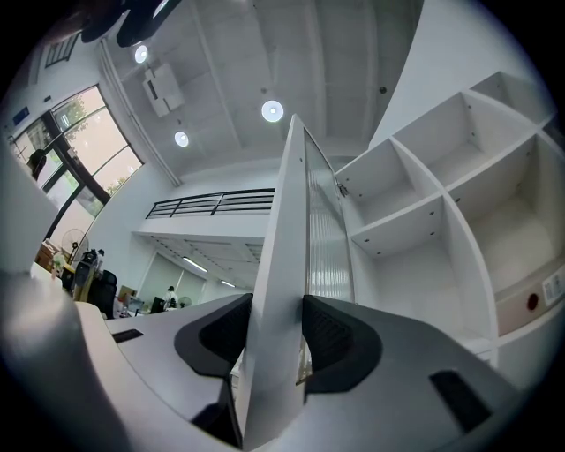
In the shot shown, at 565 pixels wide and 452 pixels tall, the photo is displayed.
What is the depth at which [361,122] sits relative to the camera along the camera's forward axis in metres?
3.025

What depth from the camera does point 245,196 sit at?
114.43 inches

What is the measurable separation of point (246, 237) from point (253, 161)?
8.913ft

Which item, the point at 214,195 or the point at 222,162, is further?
the point at 222,162

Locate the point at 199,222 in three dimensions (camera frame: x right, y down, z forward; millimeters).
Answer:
(-1599, -151, 2491)

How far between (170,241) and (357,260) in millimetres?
4814

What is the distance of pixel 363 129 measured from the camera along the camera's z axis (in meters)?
3.170

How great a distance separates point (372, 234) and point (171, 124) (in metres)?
5.682

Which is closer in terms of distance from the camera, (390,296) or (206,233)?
(390,296)

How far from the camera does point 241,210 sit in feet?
8.873

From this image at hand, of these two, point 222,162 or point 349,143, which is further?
point 222,162

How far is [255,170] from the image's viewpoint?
3.705m

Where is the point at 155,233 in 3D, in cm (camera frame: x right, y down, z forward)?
(-323.1, 10.7, 278.4)

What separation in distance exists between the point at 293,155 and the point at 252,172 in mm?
3919

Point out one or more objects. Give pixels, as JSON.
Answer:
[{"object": "cabinet door", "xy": [285, 237]}]

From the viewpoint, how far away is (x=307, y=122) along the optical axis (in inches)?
130.39

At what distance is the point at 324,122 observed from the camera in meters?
3.207

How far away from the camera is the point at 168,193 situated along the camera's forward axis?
4.059 meters
